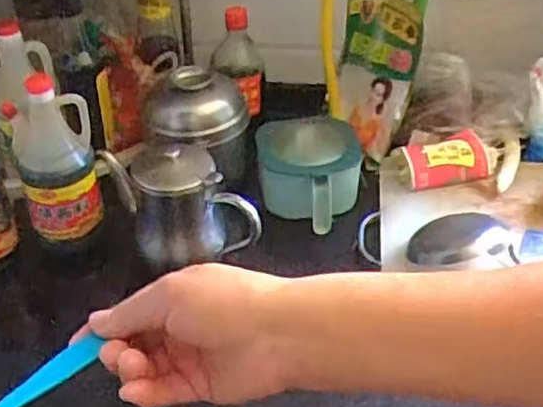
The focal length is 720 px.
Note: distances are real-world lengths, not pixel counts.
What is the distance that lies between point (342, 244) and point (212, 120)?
0.721 ft

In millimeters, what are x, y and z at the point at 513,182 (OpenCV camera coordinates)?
(299, -26, 908)

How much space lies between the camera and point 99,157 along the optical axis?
817 mm

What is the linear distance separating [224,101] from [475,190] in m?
0.330

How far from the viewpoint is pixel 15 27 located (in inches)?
32.74

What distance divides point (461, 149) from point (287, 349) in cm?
63.2

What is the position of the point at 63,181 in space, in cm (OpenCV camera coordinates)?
(-23.3, -2.5, 79.0)

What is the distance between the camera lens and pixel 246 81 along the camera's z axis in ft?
3.182

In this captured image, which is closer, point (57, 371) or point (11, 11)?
point (57, 371)

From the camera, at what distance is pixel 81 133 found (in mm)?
793

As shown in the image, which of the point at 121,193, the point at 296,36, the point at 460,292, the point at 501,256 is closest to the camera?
the point at 460,292

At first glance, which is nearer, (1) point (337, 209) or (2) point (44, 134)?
(2) point (44, 134)

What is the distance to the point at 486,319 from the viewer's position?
34.0cm

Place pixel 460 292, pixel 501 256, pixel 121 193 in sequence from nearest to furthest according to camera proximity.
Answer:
pixel 460 292, pixel 501 256, pixel 121 193

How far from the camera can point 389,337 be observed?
1.132ft

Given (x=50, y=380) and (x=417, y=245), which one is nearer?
(x=50, y=380)

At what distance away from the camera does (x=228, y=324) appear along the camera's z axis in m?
0.353

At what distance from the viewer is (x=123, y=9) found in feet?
3.047

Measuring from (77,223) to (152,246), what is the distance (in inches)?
4.12

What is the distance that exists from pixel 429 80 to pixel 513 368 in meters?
0.675

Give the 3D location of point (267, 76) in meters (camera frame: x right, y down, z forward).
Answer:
(-0.006, -0.188, 1.060)

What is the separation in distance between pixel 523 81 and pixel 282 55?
1.086ft

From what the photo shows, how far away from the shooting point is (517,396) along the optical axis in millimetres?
345
